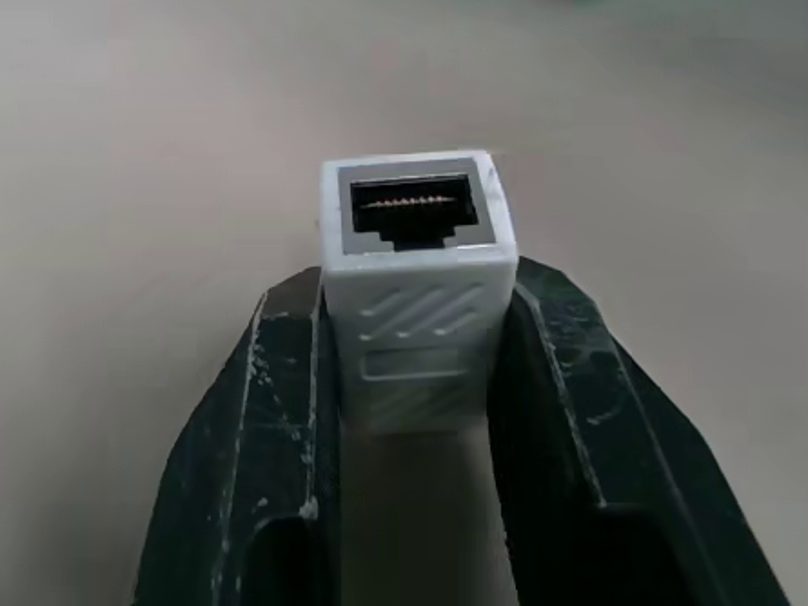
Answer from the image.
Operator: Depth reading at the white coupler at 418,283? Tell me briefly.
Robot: Close to 3.0 inches.
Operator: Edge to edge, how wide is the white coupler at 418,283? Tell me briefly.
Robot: It measures about 0.8 inches.
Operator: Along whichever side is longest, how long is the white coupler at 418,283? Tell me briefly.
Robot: Around 1.3 inches long.
